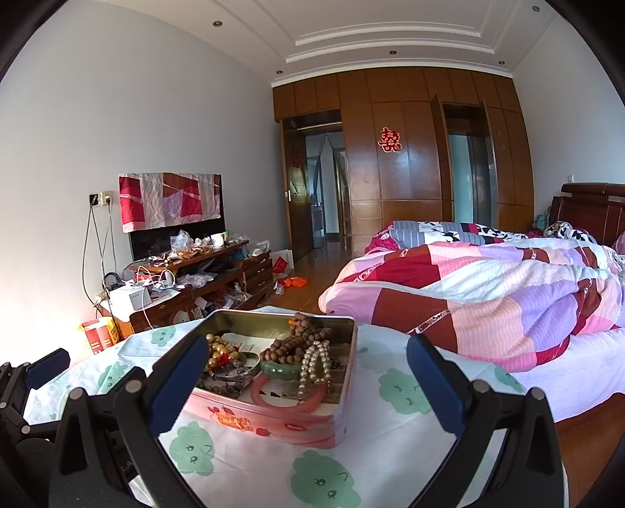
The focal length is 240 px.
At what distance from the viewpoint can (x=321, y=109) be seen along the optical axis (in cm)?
267.9

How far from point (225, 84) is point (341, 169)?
242.1 cm

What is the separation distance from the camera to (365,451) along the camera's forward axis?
0.468 ft

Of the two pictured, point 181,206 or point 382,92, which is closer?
point 181,206

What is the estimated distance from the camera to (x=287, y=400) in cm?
21.1

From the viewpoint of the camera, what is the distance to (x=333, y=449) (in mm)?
151

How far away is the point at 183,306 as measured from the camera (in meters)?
1.223

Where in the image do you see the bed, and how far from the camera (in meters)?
(488, 296), 0.431 meters

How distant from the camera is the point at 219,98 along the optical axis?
1867 millimetres

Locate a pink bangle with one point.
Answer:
(289, 395)

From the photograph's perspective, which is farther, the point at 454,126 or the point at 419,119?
the point at 454,126

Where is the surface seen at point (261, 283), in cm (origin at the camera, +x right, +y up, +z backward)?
(-36.9, -14.4, -198.8)

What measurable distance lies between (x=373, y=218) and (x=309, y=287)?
126.2 centimetres

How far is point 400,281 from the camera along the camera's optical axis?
69.6 cm

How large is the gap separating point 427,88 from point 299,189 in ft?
7.777

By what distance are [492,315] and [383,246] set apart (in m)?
0.843

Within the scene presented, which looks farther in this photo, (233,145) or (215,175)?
(233,145)

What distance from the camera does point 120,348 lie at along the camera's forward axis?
11.04 inches

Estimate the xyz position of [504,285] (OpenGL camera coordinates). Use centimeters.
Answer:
(47.4, -4.6, -42.2)
